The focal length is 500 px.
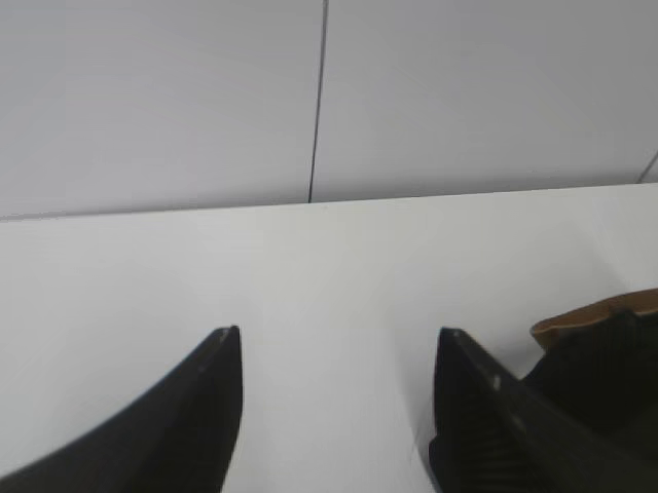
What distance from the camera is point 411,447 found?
31.8 cm

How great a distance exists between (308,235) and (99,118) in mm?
181

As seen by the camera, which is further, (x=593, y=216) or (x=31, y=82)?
(x=593, y=216)

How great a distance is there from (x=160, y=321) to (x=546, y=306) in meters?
0.300

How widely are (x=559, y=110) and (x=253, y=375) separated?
35.5 cm

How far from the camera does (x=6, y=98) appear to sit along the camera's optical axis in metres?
0.337

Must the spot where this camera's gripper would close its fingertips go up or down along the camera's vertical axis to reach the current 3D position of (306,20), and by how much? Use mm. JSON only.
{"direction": "up", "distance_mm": 179}

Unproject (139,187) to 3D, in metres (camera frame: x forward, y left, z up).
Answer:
(0.415, 0.155, 0.035)

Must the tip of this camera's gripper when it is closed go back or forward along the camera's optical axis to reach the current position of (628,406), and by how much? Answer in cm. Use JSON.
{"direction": "forward", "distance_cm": 7.0}

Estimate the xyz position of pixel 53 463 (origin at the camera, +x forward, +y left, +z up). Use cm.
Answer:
(6.7, 3.6, -3.1)

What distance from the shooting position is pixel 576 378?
0.673 ft

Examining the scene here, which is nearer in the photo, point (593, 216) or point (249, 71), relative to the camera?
point (249, 71)

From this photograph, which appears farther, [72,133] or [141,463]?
[72,133]

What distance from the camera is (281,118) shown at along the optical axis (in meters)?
0.399

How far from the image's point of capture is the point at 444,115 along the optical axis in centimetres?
43.6

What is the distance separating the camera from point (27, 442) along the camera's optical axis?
288mm

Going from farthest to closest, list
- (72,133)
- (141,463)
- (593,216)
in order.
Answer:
(593,216), (72,133), (141,463)

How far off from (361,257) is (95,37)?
247 millimetres

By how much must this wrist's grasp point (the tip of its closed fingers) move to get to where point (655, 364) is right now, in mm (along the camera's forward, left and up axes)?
(64, -115, -13)

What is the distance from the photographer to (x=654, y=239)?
19.34 inches

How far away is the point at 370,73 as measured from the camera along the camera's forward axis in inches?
15.35

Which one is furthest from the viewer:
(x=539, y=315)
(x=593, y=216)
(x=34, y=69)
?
(x=593, y=216)

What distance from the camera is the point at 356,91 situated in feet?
1.309

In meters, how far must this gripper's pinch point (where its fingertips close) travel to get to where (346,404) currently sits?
0.226

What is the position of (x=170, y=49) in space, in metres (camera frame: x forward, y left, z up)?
(0.341, 0.106, 0.120)

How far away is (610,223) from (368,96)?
280 mm

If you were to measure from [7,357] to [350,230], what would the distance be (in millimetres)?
263
